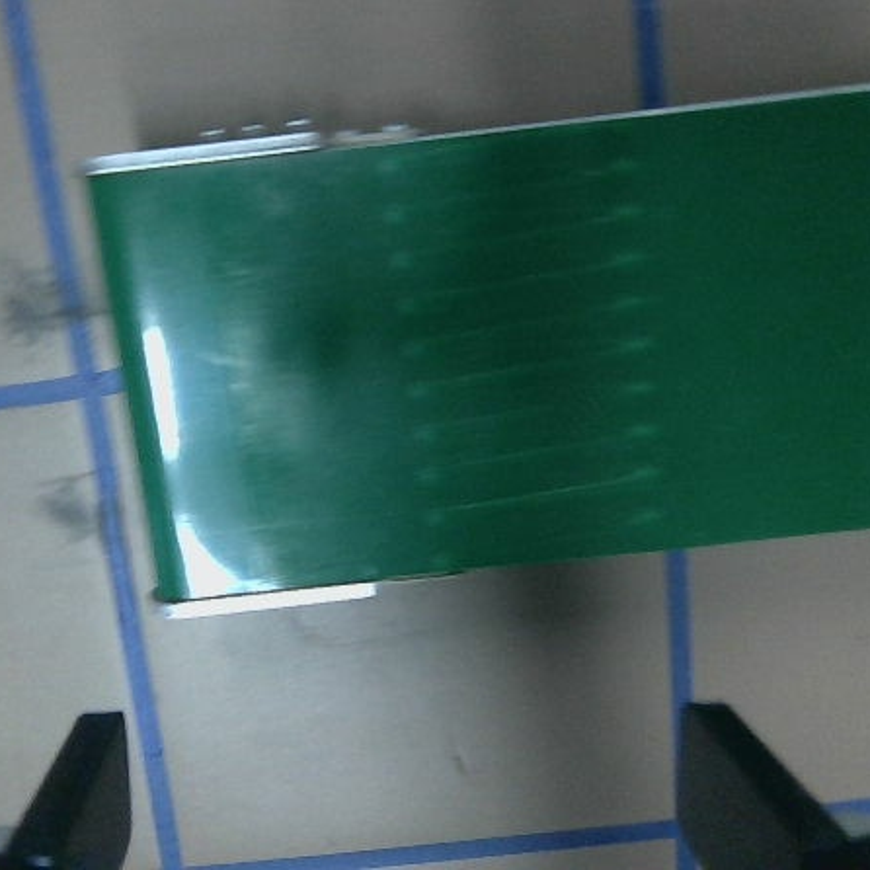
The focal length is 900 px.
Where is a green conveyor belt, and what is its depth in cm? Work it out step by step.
Location: (590, 338)
Edge pixels: (516, 130), (561, 558)
Span in the image = √((561 - 516)² + (558 - 130)²) = 430 px
Real span ≈ 14.8 cm
Depth = focal length × real span / span in the image = 900 × 14.8 / 430 = 31.0 cm
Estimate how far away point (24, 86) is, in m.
0.351
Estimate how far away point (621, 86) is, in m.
0.354
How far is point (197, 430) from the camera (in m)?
0.311
